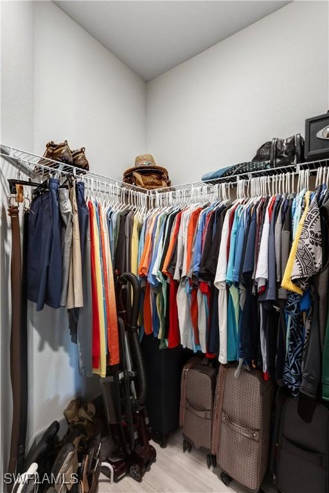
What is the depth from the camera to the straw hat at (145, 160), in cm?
221.1
